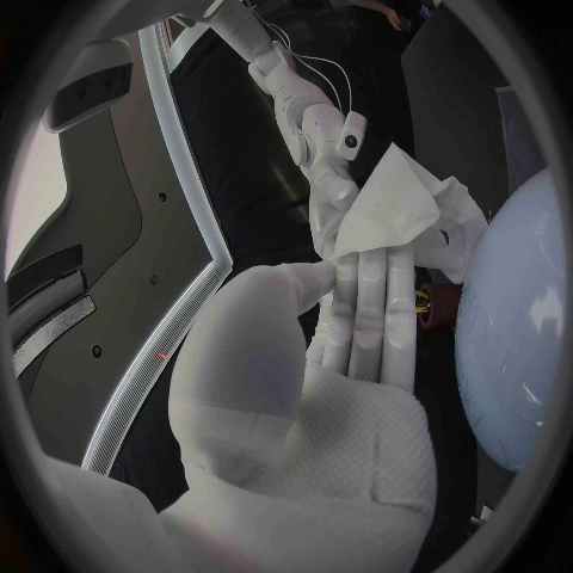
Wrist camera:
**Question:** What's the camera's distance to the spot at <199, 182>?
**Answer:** Approximately 1352 mm.

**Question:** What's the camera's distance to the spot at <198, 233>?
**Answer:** Approximately 1474 mm.

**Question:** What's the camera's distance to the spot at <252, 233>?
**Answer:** Approximately 1490 mm.

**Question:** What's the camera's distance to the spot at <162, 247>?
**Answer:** Approximately 1192 mm.

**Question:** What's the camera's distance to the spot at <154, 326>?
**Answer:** Approximately 1177 mm.

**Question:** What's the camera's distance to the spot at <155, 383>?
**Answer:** Approximately 1041 mm.

